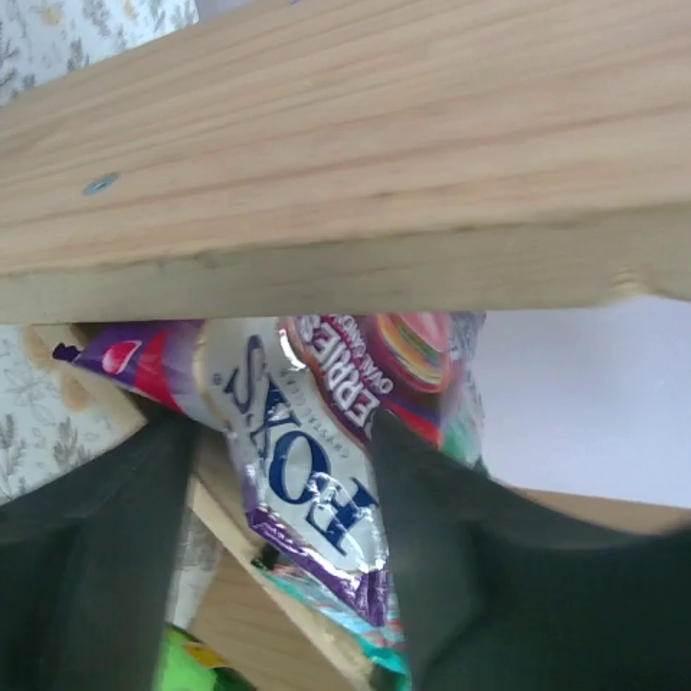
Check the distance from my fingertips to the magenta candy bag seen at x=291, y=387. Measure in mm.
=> roughly 13mm
